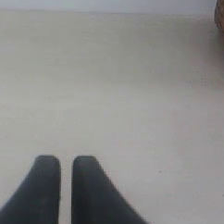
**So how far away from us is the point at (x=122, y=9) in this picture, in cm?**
Estimated at 70.0cm.

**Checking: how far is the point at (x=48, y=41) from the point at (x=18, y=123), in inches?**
About 7.4in, straight-line.

